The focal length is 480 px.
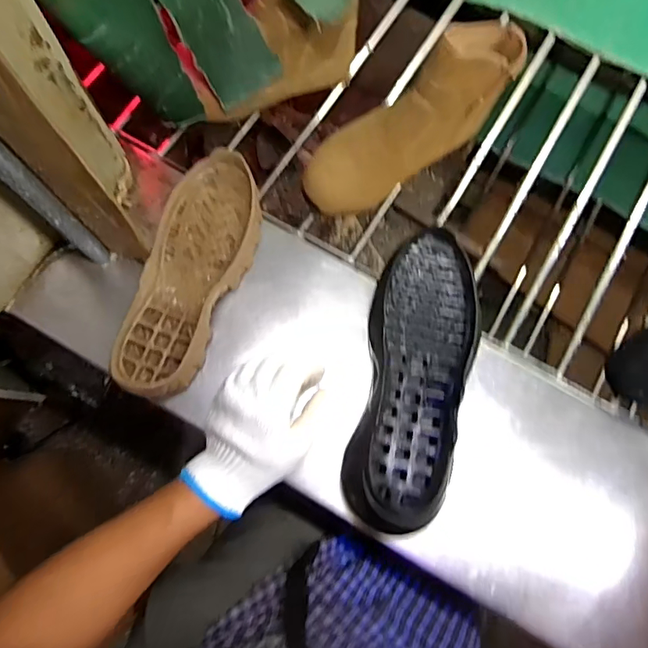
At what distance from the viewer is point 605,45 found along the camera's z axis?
68.5 centimetres

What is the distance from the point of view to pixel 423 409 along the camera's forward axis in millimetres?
496

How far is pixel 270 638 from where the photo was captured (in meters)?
0.509

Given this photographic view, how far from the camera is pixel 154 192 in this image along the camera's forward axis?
1.867ft

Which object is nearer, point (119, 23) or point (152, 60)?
point (119, 23)

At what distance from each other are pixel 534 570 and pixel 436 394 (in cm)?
19.5

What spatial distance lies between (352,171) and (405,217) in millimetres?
304

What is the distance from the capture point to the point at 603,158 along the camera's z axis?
2.093 ft

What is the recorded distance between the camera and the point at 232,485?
1.435 feet

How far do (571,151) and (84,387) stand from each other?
972 mm

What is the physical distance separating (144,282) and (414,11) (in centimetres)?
56.0

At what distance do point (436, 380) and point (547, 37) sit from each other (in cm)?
52.3

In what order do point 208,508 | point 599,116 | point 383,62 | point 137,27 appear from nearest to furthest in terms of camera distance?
point 208,508
point 137,27
point 383,62
point 599,116

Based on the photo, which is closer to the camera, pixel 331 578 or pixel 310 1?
pixel 310 1

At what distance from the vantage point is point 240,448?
0.436 meters

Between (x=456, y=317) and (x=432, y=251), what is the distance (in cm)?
7.8

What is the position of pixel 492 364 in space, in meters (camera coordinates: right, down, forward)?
(0.183, 0.044, 0.526)

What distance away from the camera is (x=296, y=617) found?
0.506 metres

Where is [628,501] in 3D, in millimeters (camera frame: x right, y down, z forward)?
(316, 185, 502)

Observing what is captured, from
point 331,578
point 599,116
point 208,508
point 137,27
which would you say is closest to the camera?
point 208,508

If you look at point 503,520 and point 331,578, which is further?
point 331,578

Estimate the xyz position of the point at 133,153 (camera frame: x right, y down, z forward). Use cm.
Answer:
(-22.6, -20.2, 57.2)

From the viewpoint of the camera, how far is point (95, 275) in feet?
1.779
